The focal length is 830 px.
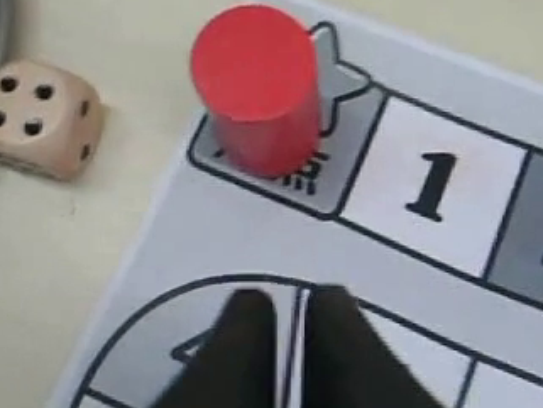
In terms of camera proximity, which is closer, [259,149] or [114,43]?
[259,149]

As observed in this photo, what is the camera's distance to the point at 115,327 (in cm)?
25.4

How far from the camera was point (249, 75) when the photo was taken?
0.214 meters

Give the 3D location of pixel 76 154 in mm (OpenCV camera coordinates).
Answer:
(-59, -15, 252)

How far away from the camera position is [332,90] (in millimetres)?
269

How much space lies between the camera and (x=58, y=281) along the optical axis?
25.9 cm

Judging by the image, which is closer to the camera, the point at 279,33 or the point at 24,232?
the point at 279,33

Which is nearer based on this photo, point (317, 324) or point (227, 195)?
point (317, 324)

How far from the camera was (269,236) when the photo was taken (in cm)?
25.8

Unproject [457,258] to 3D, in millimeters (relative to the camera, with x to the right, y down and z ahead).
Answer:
(56, 16, 253)

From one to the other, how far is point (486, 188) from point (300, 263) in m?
0.062

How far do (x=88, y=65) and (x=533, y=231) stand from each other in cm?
15.2

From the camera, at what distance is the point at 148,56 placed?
0.904 feet

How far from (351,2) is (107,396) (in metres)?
0.147

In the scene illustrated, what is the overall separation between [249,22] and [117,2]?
82 millimetres

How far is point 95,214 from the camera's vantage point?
0.863 feet

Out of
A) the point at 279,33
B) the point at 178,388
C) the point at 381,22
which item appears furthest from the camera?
the point at 381,22

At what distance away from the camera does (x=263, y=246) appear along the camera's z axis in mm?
257

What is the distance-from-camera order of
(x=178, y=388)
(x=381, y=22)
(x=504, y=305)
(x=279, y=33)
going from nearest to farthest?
(x=178, y=388) < (x=279, y=33) < (x=504, y=305) < (x=381, y=22)

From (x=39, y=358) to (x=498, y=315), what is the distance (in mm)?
137

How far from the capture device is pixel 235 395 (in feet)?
0.283

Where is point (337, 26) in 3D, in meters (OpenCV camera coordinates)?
(0.022, -0.059, 0.274)
